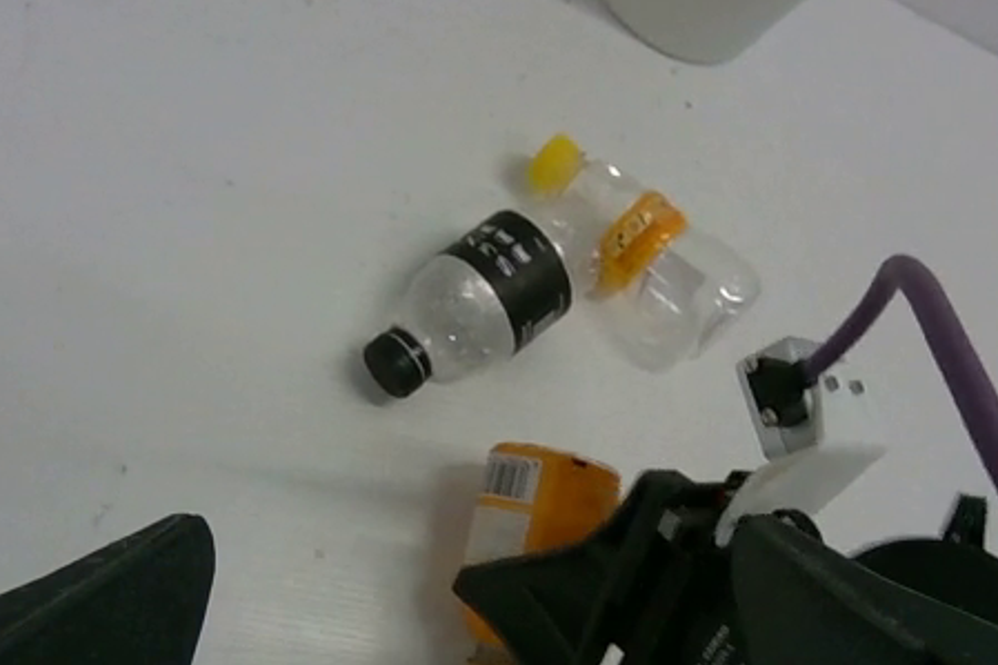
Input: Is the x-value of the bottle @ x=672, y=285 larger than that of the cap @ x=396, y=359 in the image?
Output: Yes.
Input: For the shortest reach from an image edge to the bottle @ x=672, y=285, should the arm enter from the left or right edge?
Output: Right.
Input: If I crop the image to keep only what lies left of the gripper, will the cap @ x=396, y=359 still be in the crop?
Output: Yes.
